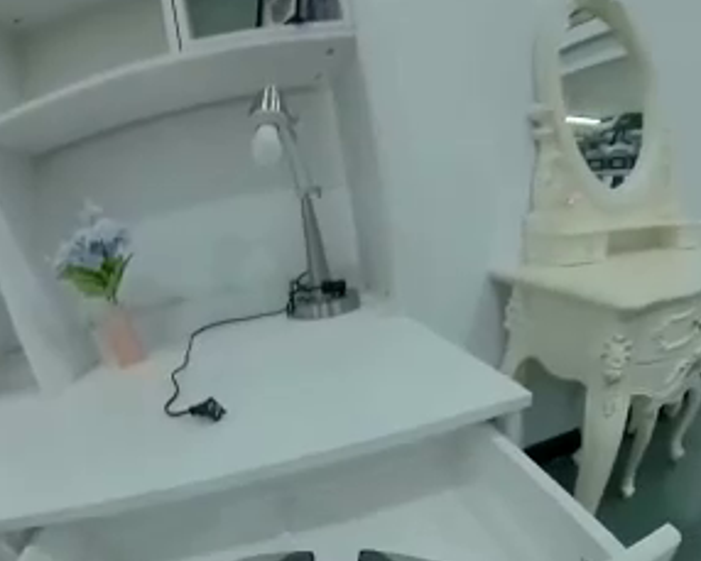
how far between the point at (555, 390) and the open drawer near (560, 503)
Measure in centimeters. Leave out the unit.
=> 104.0
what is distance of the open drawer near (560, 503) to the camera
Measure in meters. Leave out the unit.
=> 0.251
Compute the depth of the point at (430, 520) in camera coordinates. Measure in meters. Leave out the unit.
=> 0.347
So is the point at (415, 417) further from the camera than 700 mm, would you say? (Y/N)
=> N
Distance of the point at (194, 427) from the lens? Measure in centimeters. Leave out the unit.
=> 38.5
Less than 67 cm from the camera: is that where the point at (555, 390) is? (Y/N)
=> N
